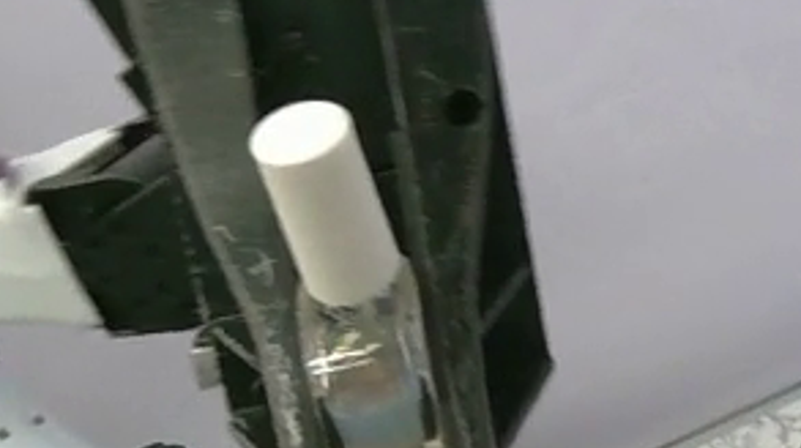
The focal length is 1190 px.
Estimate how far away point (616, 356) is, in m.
0.862
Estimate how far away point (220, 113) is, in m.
0.228
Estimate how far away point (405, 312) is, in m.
0.198
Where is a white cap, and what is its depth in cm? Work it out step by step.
Pixel: (304, 148)
Edge pixels: (290, 107), (365, 298)
Span in the image = √((365 - 290)² + (298 - 107)²) = 205 px
True span ≈ 3.2 cm
Distance from the camera = focal length · true span / span in the image = 1190 · 3.2 / 205 = 18.6 cm
